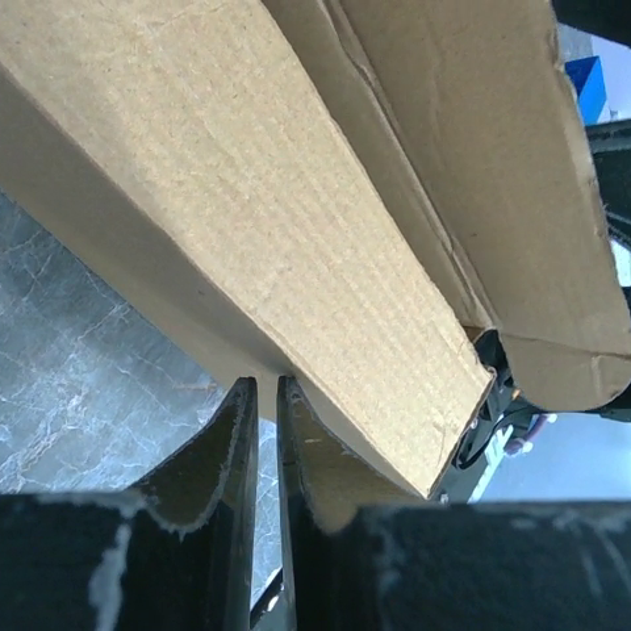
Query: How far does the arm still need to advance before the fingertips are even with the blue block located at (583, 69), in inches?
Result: approximately 13.0 in
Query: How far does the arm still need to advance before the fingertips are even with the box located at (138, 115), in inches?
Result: approximately 0.4 in
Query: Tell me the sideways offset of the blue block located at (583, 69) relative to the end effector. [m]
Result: 0.236 m to the right
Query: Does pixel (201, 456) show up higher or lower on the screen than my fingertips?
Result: lower
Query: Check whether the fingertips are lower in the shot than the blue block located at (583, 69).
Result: yes
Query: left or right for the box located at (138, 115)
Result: left
